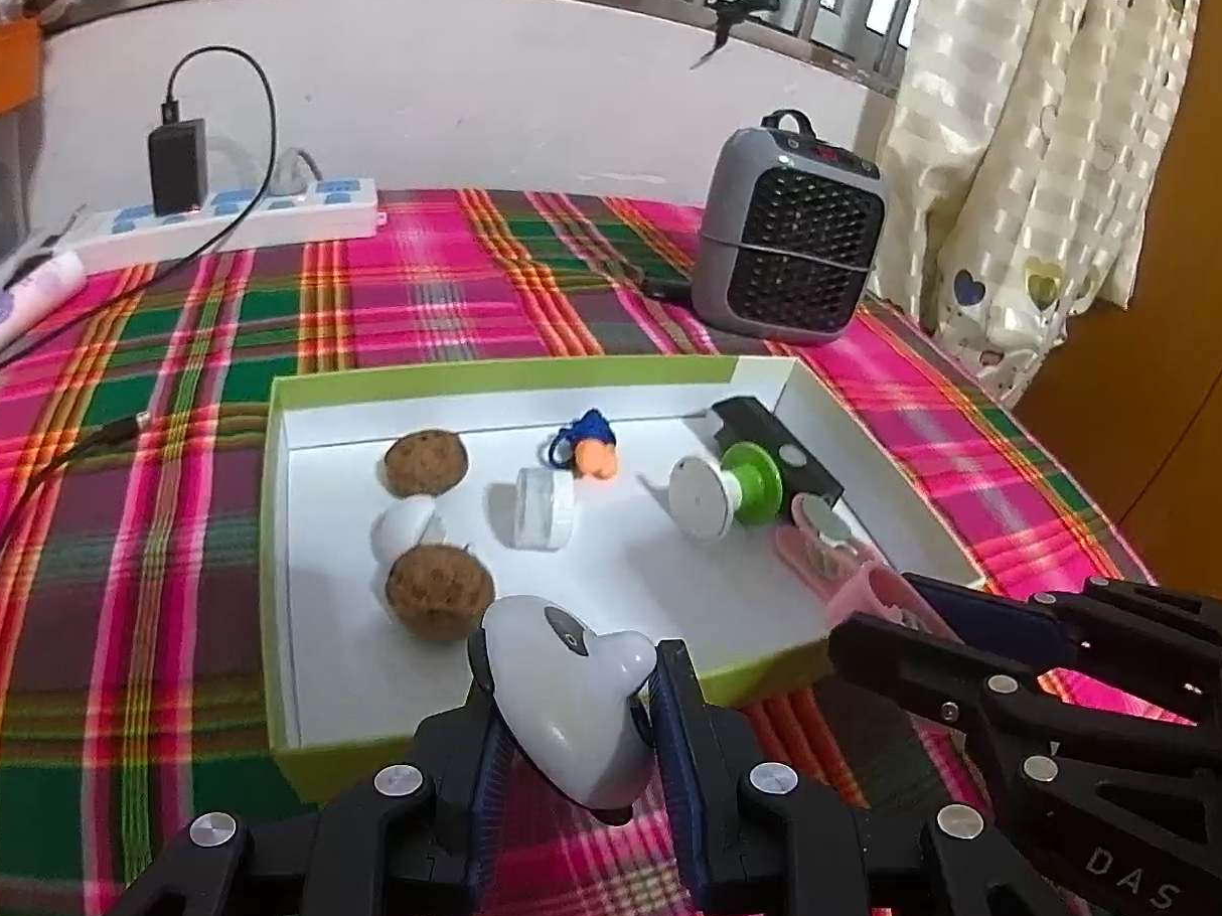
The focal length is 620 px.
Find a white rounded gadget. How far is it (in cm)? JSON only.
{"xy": [562, 683], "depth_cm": 9.7}
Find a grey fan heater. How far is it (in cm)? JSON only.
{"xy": [791, 224], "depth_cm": 31.2}
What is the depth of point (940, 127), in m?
0.554
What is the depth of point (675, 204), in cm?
57.4
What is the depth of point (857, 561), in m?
0.214
